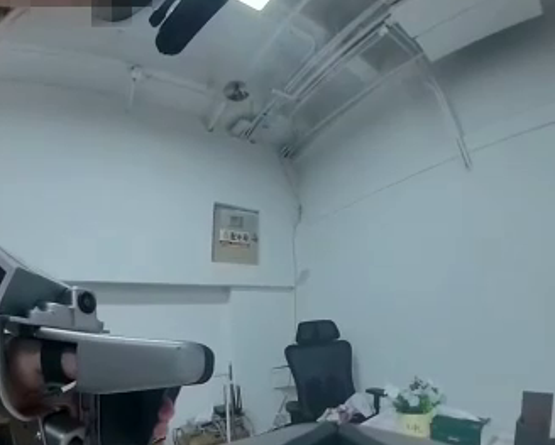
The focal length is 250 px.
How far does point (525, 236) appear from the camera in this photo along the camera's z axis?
94.7 cm

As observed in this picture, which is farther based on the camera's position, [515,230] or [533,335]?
[515,230]

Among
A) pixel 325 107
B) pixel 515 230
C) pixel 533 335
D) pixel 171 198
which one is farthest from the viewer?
pixel 325 107

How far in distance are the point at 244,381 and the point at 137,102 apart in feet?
8.474

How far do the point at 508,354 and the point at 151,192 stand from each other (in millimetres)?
2655

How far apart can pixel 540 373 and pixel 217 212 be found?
2545 millimetres

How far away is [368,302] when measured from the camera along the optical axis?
1.708 m

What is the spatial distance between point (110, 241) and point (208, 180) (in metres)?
0.954

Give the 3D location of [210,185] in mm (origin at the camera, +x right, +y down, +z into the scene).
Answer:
(-590, -335, 2363)

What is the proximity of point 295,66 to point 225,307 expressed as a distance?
2079 mm

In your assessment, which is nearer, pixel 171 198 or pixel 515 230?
pixel 515 230

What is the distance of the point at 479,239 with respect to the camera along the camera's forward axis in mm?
1159

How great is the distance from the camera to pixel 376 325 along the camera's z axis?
1.594 meters

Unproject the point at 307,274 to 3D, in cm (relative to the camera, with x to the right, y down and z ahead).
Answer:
(26.8, 48.5, 235.4)

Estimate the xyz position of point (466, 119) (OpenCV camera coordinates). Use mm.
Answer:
(1163, -752, 1391)

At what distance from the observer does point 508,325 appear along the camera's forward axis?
892 mm

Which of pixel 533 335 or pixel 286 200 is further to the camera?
pixel 286 200

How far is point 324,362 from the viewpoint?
158.4 centimetres

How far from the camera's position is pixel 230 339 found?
2.017 m

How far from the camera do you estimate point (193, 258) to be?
6.803 ft

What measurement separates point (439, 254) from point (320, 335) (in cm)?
102.4

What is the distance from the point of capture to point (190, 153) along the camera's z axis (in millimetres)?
2360

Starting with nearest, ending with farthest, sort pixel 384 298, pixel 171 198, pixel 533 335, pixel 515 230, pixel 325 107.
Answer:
1. pixel 533 335
2. pixel 515 230
3. pixel 384 298
4. pixel 171 198
5. pixel 325 107
